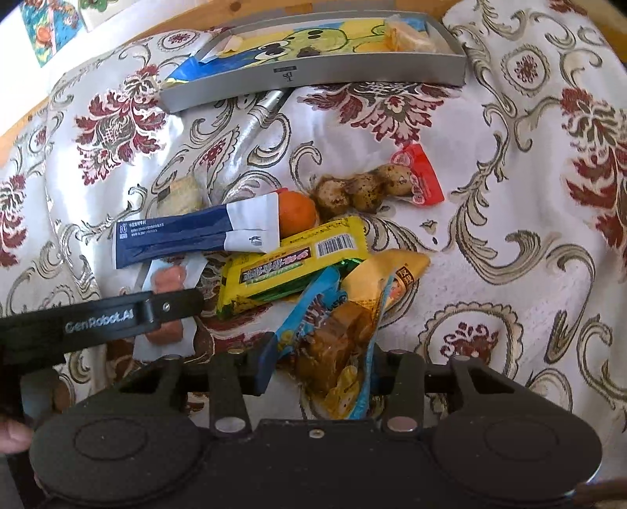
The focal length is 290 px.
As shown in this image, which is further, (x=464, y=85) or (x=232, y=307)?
(x=464, y=85)

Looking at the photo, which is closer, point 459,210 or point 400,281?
point 400,281

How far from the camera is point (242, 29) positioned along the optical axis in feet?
1.231

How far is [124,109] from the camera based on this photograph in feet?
0.940

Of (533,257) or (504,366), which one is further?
(533,257)

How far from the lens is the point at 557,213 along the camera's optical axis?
14.4 centimetres

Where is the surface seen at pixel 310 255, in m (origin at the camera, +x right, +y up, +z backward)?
(-0.004, 0.009, -0.188)

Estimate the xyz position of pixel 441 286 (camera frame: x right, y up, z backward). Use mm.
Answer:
(77, -10, -170)

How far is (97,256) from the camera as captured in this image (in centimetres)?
23.6

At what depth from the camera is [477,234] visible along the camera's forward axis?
185mm

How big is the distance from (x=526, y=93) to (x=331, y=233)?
10.32 inches

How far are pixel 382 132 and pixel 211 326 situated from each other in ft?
0.684

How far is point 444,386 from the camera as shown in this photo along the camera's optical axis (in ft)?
0.267

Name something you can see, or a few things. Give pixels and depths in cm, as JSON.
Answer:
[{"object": "shallow grey tray", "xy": [314, 74], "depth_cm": 24.5}, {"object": "shiny white cloth", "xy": [489, 243], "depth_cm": 17.6}]

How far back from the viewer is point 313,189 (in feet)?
0.784

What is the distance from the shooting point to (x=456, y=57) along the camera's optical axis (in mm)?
198

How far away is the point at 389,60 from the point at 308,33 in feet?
0.806

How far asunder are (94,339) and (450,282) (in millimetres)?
188
